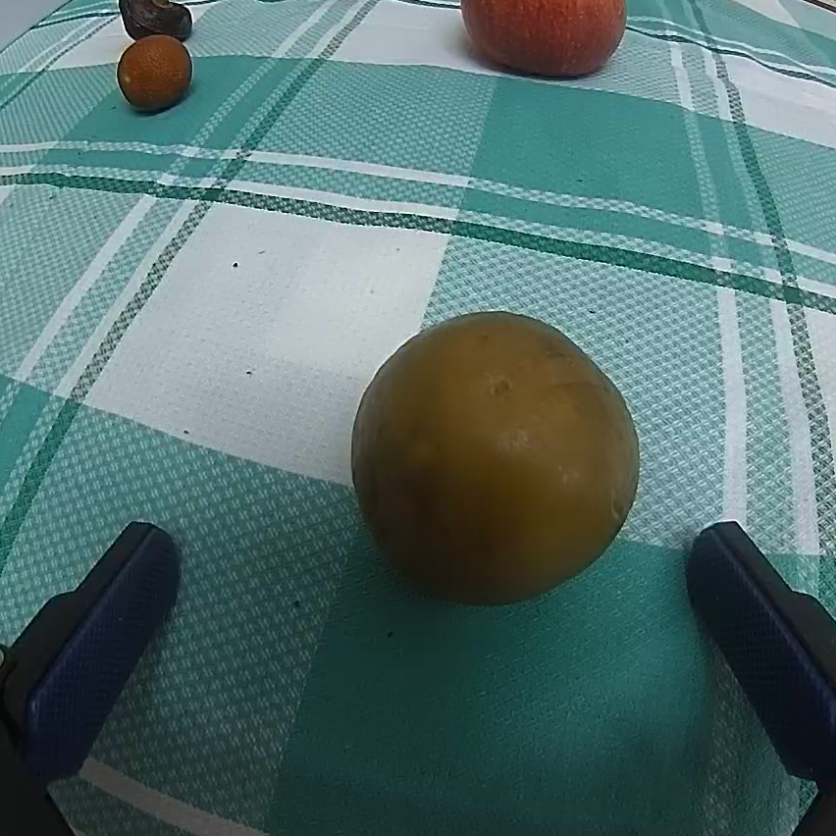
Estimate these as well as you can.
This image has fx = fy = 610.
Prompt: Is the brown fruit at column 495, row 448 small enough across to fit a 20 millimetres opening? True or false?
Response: false

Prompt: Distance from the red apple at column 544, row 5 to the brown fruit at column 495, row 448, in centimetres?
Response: About 18.5 centimetres, straight-line.

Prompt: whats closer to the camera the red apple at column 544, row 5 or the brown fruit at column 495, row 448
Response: Pretty sure it's the brown fruit.

